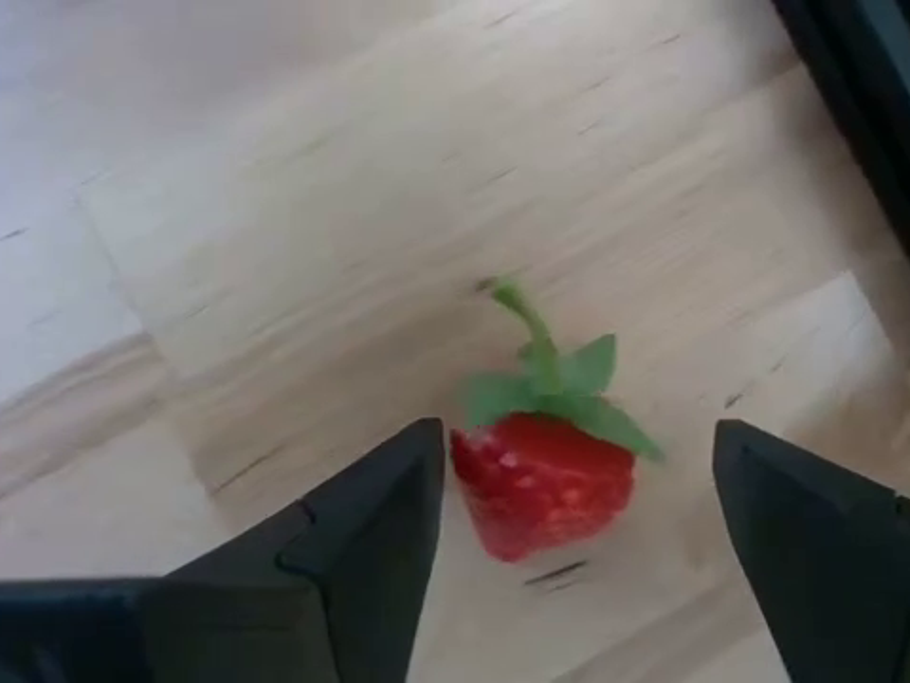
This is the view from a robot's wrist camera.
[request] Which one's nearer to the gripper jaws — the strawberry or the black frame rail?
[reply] The strawberry.
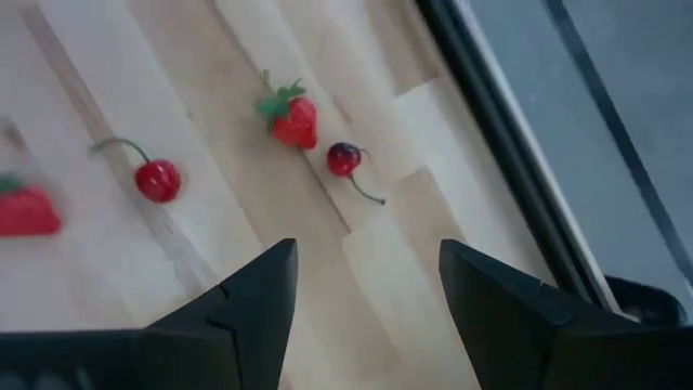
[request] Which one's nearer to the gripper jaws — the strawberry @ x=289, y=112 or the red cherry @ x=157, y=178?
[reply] The strawberry.
